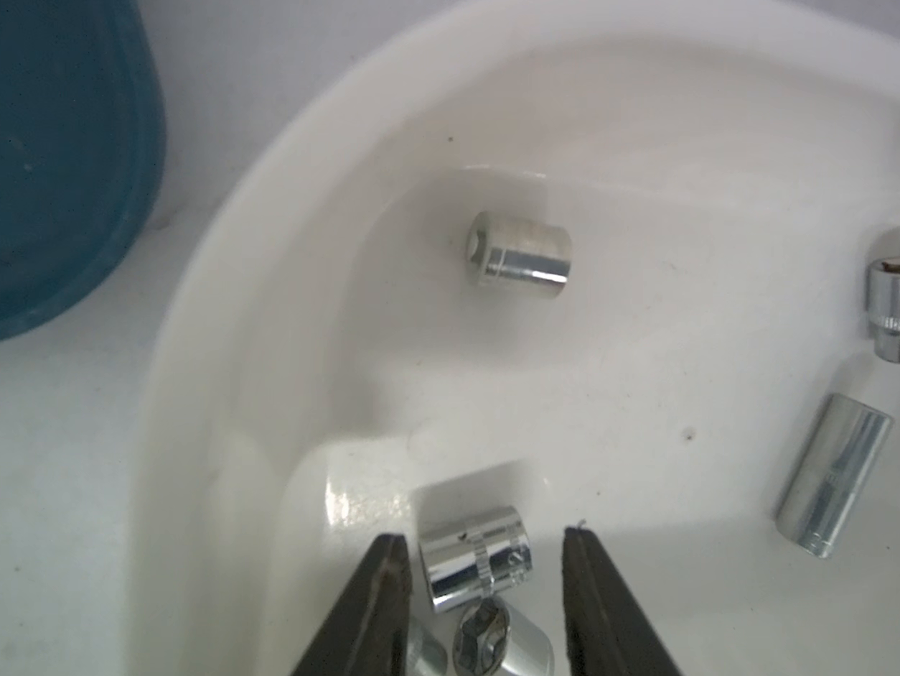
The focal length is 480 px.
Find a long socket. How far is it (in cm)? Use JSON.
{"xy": [833, 475], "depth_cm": 15.3}
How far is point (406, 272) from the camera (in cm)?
10.6
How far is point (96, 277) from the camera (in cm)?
8.5
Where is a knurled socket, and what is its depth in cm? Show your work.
Location: (476, 561)
Edges: (462, 520), (488, 595)
Span in the image = √((488 − 462)² + (595 − 520)²) = 79 px
True span ≈ 2.0 cm
Depth = focal length × true span ÷ span in the image = 480 × 2.0 ÷ 79 = 12.2 cm
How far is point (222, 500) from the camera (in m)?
0.11
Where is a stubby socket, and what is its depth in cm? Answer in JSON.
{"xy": [501, 661], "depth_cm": 12.3}
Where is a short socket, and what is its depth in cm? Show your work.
Location: (519, 256)
Edges: (465, 243), (570, 265)
Span in the image = √((570 − 465)² + (265 − 243)²) = 107 px
True span ≈ 2.5 cm
Depth = focal length × true span ÷ span in the image = 480 × 2.5 ÷ 107 = 11.2 cm
